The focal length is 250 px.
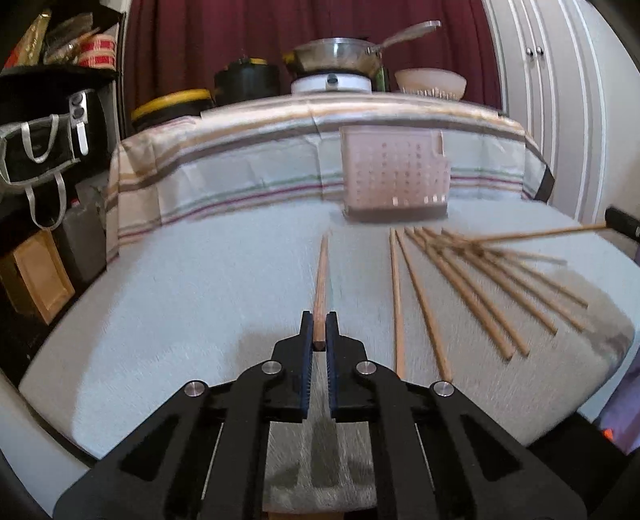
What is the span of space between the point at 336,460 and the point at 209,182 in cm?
59.8

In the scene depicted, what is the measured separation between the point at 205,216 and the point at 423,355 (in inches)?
22.94

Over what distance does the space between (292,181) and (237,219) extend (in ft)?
0.594

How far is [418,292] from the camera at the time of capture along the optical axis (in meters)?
0.213

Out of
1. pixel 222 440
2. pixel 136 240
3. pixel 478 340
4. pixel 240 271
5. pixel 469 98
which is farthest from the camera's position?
pixel 469 98

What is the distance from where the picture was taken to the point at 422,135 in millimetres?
315

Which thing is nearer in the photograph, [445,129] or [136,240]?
[445,129]

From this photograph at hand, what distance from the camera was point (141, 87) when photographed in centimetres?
68.7

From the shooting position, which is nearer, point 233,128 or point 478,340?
point 478,340

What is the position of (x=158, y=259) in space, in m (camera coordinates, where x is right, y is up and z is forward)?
(-0.245, 0.001, 0.319)

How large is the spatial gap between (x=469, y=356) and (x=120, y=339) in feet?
0.992

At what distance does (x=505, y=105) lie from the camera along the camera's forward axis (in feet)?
2.569

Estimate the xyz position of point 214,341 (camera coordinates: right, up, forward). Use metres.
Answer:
(-0.084, -0.065, 0.179)

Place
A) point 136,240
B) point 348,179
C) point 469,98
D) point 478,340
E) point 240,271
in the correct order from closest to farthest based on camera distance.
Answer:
point 478,340, point 240,271, point 348,179, point 136,240, point 469,98

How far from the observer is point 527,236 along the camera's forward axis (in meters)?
0.296

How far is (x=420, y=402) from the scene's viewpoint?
6.0 cm

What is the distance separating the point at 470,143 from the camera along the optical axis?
0.505 meters

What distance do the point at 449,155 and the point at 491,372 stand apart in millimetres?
561

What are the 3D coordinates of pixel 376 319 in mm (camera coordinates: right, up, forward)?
(45, -48, 192)

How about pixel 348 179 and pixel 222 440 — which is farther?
pixel 348 179

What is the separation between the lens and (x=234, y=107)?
1.756 ft

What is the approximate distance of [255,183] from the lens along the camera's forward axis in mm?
549

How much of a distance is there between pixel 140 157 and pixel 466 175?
0.893m
